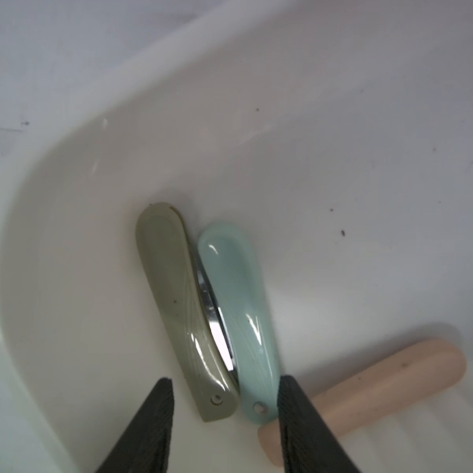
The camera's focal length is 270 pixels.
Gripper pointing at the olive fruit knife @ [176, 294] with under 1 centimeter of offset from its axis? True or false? False.
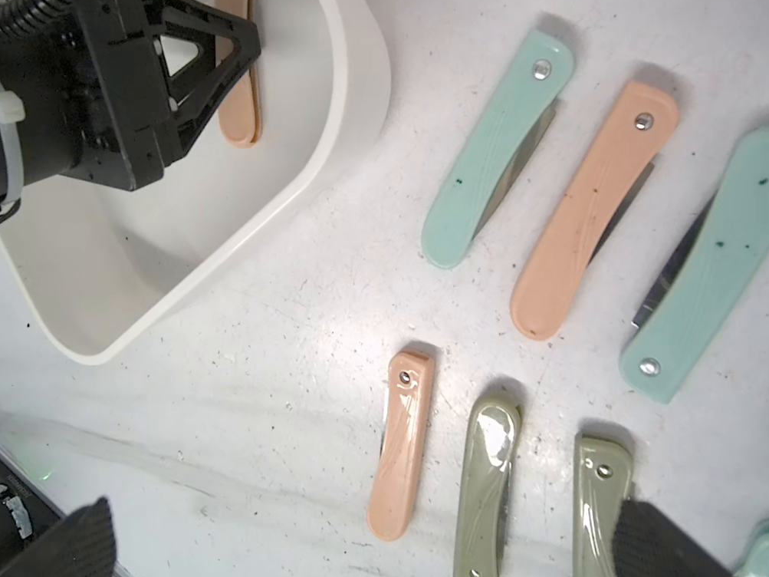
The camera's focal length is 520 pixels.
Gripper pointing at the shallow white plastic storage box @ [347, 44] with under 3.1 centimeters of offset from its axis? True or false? False.
